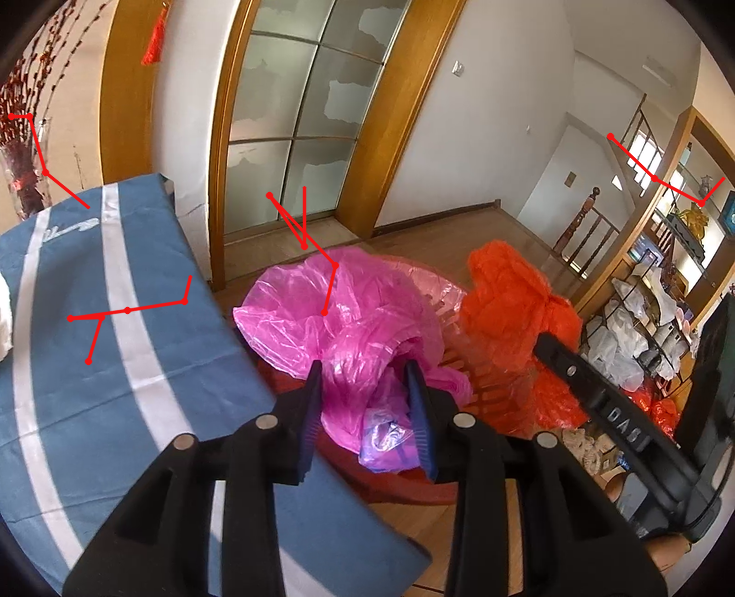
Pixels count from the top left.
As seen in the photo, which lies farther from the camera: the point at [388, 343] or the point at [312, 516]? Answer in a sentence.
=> Between the point at [388, 343] and the point at [312, 516], the greater distance from the camera belongs to the point at [312, 516].
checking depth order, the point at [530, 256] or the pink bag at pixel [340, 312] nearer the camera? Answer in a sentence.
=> Depth-wise, of the point at [530, 256] and the pink bag at pixel [340, 312], the nearer is the pink bag at pixel [340, 312].
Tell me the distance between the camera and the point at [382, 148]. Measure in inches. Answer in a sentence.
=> The camera is separated from the point at [382, 148] by 54.0 in.
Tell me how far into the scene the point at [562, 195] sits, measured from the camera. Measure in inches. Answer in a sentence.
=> As far as I can tell, the point at [562, 195] is 152.5 in from the camera.
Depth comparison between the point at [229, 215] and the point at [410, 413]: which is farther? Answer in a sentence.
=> Of the pair the point at [229, 215] and the point at [410, 413], the one farther out is the point at [229, 215].
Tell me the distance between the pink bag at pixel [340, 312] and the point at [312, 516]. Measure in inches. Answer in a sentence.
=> The direct distance between the pink bag at pixel [340, 312] and the point at [312, 516] works out to 4.9 in.
